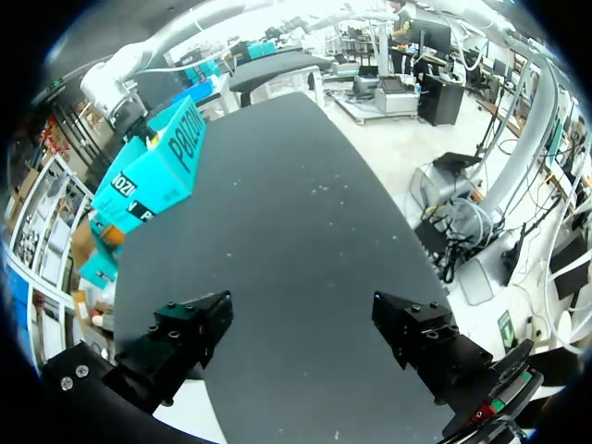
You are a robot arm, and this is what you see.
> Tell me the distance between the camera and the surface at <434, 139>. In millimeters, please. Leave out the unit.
1430
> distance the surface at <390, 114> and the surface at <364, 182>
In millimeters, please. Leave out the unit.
1823
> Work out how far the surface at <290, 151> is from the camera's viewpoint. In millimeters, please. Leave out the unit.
419
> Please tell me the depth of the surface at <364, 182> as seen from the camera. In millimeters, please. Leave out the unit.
335
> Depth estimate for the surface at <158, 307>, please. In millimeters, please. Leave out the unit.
276
